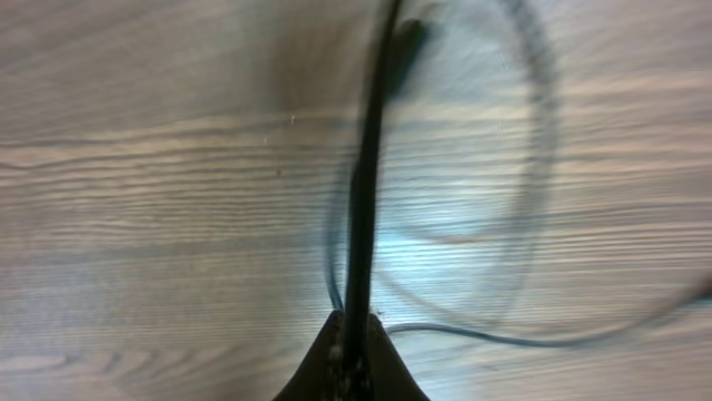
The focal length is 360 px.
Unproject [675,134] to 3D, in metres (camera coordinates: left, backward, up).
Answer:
(-0.159, -0.179, 0.034)

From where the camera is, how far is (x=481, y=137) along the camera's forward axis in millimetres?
184

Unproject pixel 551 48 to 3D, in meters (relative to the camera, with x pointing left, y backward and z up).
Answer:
(-0.088, -0.163, 0.070)

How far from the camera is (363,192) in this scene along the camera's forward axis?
0.200m

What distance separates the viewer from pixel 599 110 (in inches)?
6.90

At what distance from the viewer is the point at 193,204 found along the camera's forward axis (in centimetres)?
20.9

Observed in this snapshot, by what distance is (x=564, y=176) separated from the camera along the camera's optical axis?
0.191 metres

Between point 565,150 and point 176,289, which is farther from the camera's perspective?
point 176,289

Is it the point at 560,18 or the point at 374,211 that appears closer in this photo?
the point at 560,18

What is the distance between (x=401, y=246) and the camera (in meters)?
0.216

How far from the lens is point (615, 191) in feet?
0.637

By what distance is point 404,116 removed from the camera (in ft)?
0.591

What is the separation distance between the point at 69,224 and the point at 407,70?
8.60 inches

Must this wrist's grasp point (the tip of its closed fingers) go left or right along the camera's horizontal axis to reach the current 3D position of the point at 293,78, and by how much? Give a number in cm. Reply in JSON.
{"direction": "left", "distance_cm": 3.0}

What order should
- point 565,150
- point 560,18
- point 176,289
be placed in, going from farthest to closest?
point 176,289
point 565,150
point 560,18

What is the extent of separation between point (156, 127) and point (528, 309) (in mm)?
247

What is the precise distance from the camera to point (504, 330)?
245mm

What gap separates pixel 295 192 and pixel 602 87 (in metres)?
0.162

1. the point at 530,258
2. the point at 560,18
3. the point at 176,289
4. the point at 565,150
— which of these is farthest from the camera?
the point at 176,289

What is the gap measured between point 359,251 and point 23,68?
0.643 feet

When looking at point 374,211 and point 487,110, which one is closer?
point 487,110

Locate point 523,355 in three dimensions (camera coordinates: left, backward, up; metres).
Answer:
(-0.118, -0.256, -0.110)

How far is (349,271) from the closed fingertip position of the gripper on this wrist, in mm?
132

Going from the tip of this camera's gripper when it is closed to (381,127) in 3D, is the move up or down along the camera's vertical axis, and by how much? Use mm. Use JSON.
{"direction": "up", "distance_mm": 71}

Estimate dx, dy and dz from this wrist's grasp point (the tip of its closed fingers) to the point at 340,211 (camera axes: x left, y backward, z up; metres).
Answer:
(0.009, -0.111, 0.028)

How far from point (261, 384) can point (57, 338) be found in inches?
6.11
